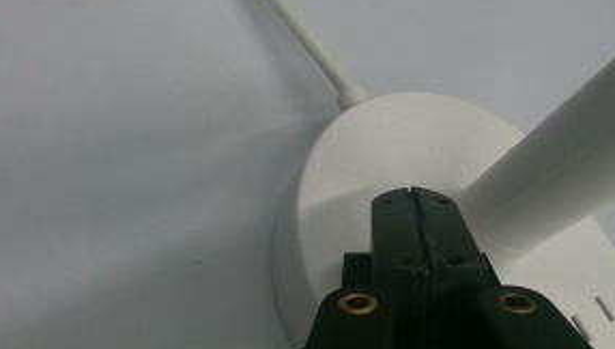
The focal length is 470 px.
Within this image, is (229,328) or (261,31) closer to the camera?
(229,328)

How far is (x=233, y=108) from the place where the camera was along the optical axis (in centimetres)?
16.3

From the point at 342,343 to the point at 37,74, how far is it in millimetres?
133

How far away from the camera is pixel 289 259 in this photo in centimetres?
11.7

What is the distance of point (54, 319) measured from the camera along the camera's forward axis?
0.389ft

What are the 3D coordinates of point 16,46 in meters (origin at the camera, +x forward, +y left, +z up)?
(0.153, 0.086, 0.038)

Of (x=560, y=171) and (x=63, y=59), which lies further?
(x=63, y=59)

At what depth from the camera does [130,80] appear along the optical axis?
6.22 inches

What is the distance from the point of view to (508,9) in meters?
0.244

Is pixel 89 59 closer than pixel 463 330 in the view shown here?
No

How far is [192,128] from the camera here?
155 mm

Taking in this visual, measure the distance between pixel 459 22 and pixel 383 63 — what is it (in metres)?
0.059

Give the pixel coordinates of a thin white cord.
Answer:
[287, 14]

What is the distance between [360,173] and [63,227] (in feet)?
0.259

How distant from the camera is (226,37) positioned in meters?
0.178

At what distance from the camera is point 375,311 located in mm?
67

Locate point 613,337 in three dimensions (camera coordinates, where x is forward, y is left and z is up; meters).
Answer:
(0.120, -0.087, -0.046)

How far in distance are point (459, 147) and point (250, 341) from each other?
82 millimetres
